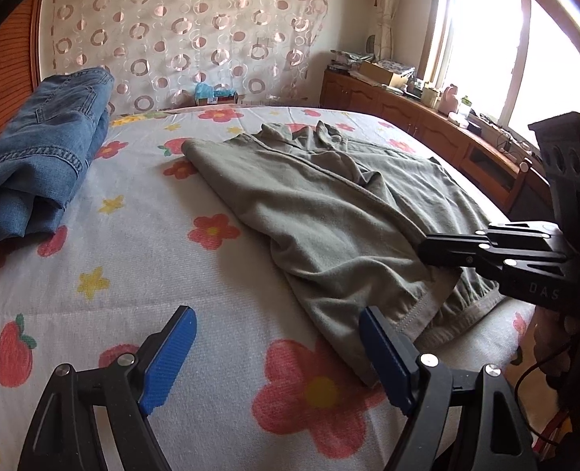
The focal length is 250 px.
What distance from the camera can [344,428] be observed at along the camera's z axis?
8.7 centimetres

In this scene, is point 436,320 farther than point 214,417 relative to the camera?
Yes

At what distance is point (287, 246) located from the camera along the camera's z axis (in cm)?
15.2

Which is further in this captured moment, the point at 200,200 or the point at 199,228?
the point at 200,200

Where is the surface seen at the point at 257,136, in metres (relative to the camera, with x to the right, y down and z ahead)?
(-0.037, -0.117, 0.272)

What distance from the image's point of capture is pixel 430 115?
3.686ft

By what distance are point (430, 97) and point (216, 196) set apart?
5.702ft

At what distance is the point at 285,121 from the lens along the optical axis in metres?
0.349

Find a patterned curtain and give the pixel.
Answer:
(187, 38)

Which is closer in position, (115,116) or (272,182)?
(272,182)

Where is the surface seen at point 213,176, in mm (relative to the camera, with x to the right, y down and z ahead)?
(-63, -50, 195)

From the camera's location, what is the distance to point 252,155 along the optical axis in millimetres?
227

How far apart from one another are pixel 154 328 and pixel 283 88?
6.910ft

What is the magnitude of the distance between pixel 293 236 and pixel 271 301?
4.3 centimetres

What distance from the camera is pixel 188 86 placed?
1.497 metres

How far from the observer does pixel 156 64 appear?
4.130 ft

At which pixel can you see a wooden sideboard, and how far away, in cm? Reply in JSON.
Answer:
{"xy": [423, 118], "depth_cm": 117.4}

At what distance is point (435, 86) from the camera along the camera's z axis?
1.384 meters
